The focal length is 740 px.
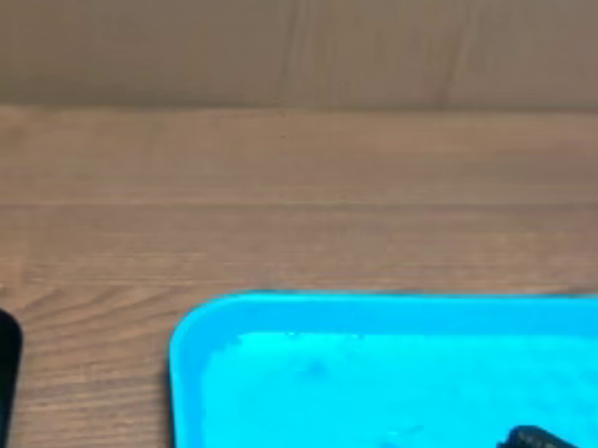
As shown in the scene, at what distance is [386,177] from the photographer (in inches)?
21.14

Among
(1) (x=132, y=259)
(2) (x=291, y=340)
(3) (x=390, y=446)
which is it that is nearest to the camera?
(3) (x=390, y=446)

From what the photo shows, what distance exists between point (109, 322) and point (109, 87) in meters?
0.287

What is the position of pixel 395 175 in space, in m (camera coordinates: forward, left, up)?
(0.542, -0.064, 0.035)

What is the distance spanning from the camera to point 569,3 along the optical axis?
0.642 meters

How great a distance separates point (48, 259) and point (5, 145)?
0.490 ft

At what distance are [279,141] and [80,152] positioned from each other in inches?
5.95

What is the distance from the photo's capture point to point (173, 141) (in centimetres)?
54.5

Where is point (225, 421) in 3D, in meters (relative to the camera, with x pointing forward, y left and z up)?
(0.317, 0.032, -0.084)

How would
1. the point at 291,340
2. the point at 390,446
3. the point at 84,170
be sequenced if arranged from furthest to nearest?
1. the point at 84,170
2. the point at 291,340
3. the point at 390,446

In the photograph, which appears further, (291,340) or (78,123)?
(78,123)

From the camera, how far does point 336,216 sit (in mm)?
485

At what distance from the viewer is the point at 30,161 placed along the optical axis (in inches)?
19.28

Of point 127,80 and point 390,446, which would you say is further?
point 127,80

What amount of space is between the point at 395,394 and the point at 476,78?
384 millimetres

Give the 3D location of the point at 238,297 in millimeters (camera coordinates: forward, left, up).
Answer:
(366, 30, -36)

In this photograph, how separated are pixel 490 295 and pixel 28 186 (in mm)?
284

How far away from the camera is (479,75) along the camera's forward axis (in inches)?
26.02

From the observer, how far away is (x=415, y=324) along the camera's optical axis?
38.9cm

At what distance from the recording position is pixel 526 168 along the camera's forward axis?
1.898 feet

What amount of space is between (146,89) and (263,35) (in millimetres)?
105

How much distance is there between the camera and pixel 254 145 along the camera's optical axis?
0.554 meters
